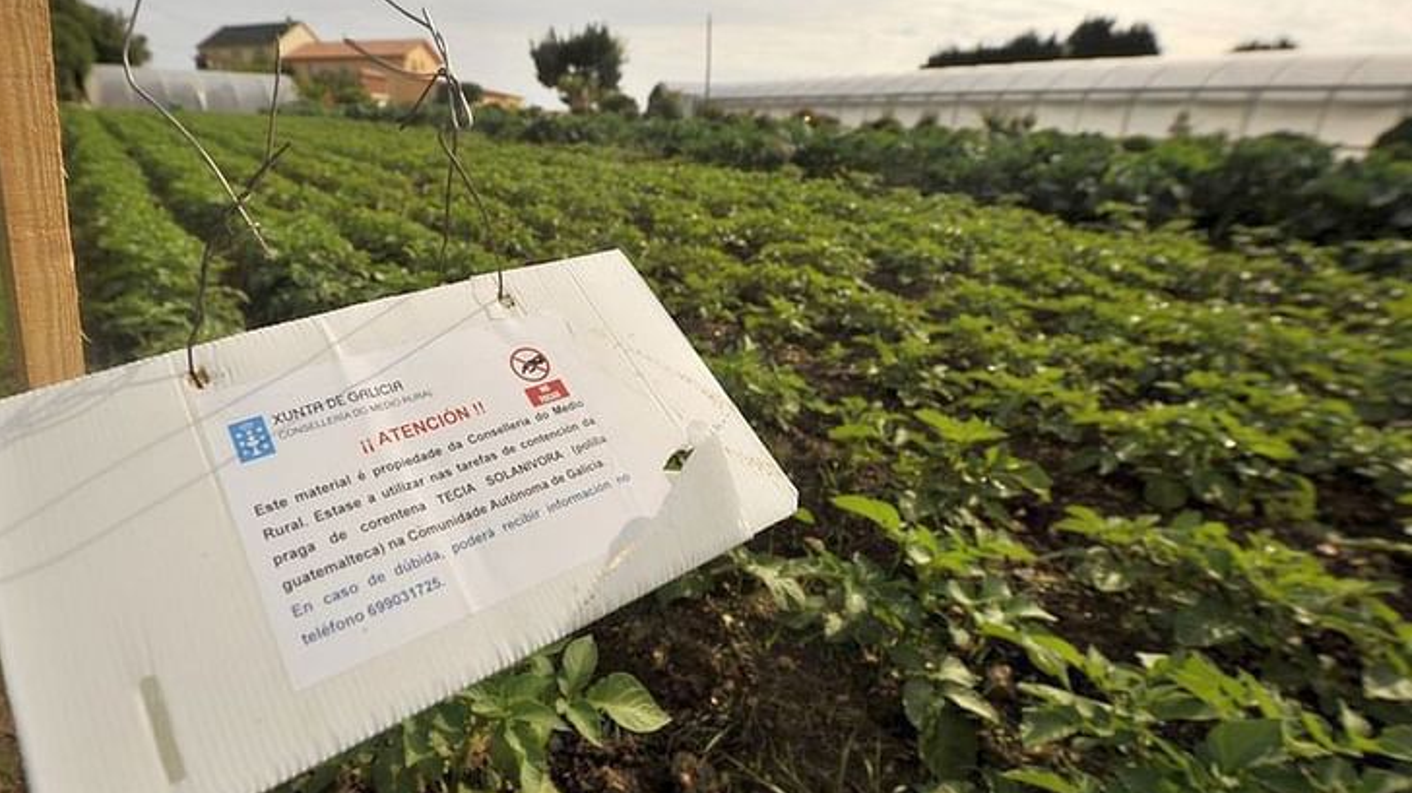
- the white corrugated cardboard seen at (249, 479) to the paper label seen at (421, 485) straight line: 0.108 m
- the white corrugated cardboard camera distance: 0.610 m
- pixel (37, 563) / pixel (225, 578) distance: 0.102 m
- distance camera to pixel (140, 570): 0.571 m
